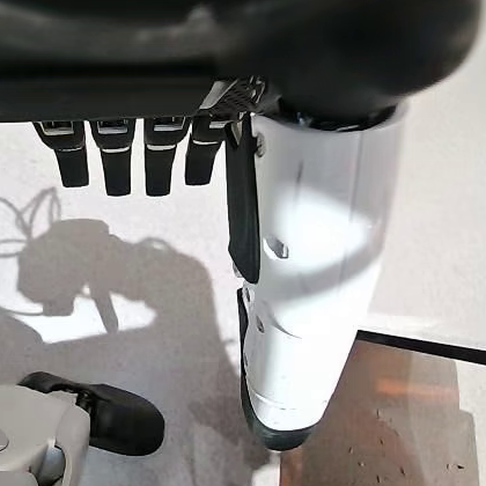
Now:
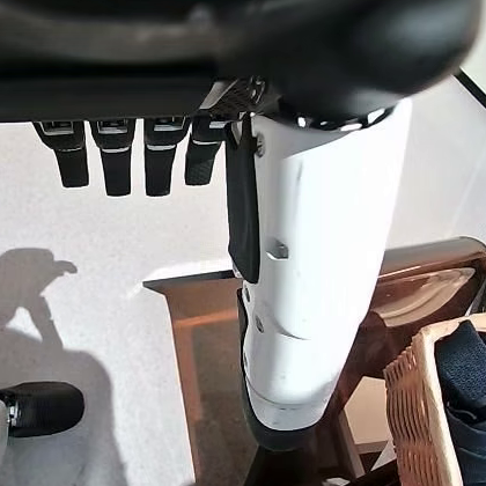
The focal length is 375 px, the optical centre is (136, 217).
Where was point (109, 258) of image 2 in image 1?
[224, 271]
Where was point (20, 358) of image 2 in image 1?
[107, 354]
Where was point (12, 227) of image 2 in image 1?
[128, 210]
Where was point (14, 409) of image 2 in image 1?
[91, 411]
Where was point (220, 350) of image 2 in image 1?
[338, 419]
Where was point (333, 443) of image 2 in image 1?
out of view
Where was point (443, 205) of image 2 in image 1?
out of view
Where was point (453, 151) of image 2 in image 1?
out of view
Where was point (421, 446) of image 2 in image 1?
out of view
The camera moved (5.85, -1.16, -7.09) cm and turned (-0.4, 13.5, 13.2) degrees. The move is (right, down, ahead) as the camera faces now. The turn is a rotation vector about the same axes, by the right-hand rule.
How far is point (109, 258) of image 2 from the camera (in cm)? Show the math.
In image 1: (224, 271)
Lens distortion: small
Corrected for the turn = (224, 271) rotated by (0.4, -13.5, -13.2) degrees = (144, 256)
Shift in x = 144 - 109 = 35 px
Pixels from centre = 144 - 136 = 8 px
Depth = (focal length · move right - pixels from centre · move ahead) / shift = (375 · 5.85 - 8 · (-7.09)) / 35 = (2193.75 - (-56.72)) / 35 = 2250.47 / 35 = 64.3 cm
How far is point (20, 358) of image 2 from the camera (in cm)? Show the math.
In image 1: (107, 354)
Lens distortion: small
Corrected for the turn = (107, 354) rotated by (0.4, -13.5, -13.2) degrees = (50, 370)
Shift in x = 50 - 20 = 30 px
Pixels from centre = 50 - 136 = -86 px
Depth = (focal length · move right - pixels from centre · move ahead) / shift = (375 · 5.85 - (-86) · (-7.09)) / 30 = (2193.75 - 609.74) / 30 = 1584.01 / 30 = 52.8 cm
